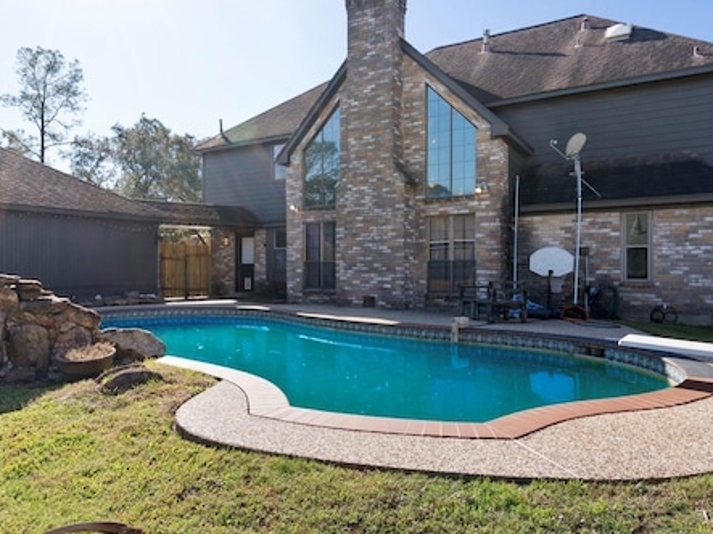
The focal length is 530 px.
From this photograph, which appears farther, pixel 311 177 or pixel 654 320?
pixel 311 177

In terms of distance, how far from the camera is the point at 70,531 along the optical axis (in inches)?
96.4

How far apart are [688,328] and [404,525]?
384 inches

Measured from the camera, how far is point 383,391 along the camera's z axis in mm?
6711

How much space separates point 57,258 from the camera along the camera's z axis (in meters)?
14.3

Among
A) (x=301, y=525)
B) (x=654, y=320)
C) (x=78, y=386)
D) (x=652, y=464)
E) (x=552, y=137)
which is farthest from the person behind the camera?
(x=552, y=137)

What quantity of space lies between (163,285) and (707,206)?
51.9 feet

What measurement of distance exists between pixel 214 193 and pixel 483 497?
19.1 metres

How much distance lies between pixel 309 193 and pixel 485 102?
5.60 meters

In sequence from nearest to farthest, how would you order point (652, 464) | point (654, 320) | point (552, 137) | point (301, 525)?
point (301, 525), point (652, 464), point (654, 320), point (552, 137)

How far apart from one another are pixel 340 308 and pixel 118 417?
998 cm

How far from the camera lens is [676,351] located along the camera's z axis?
23.1 feet

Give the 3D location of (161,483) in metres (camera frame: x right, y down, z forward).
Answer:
(-1.17, 1.30, 3.09)

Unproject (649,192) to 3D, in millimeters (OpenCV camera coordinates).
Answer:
(6414, -1637, 11811)

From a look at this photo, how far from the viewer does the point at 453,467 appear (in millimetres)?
3239

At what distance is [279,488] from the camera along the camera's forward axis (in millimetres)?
2980

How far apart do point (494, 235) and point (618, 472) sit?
10032 millimetres

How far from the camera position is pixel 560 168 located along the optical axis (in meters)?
14.0

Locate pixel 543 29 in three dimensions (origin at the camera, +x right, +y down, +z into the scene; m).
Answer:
(5.84, -7.44, 16.86)

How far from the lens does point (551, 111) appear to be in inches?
569

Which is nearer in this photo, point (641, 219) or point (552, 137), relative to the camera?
point (641, 219)

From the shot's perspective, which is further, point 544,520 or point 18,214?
point 18,214

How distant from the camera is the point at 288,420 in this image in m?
4.23
